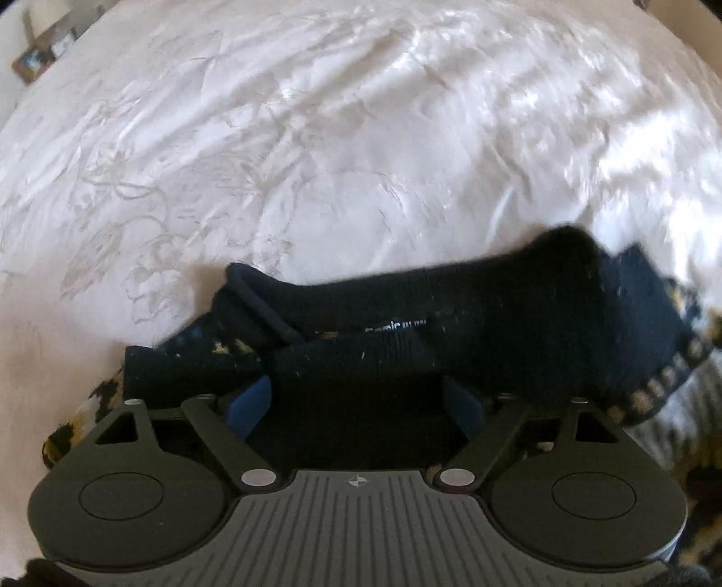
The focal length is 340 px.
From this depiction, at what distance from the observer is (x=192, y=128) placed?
0.690 feet

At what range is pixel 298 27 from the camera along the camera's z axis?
10.85 inches

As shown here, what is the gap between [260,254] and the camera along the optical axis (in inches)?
6.36

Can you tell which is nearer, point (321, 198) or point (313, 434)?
point (313, 434)

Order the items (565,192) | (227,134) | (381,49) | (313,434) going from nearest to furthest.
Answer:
1. (313,434)
2. (565,192)
3. (227,134)
4. (381,49)

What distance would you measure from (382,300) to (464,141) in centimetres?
12.1

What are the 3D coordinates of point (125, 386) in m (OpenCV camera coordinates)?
(-0.110, 0.039, 0.128)

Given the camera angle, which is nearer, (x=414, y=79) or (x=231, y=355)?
(x=231, y=355)

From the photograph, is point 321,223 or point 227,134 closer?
point 321,223

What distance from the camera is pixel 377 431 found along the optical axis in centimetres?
12.9

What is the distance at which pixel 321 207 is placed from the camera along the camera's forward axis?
17.1cm

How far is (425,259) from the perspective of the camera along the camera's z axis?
6.19 inches

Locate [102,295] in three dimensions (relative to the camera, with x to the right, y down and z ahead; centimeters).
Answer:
(-15.1, -0.5, 15.7)

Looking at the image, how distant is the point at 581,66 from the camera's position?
24.3cm

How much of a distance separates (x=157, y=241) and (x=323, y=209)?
99 mm

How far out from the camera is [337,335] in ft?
0.470

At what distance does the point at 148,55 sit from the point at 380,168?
41.9 cm

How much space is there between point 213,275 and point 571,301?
17.2 cm

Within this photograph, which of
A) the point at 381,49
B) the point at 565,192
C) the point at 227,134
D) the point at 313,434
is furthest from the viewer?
the point at 381,49

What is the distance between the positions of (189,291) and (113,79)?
1.333 feet

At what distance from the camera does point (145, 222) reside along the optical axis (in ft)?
0.573

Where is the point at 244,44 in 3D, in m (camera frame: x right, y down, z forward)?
(-0.122, -0.277, 0.267)

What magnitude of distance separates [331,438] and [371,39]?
13.03 inches
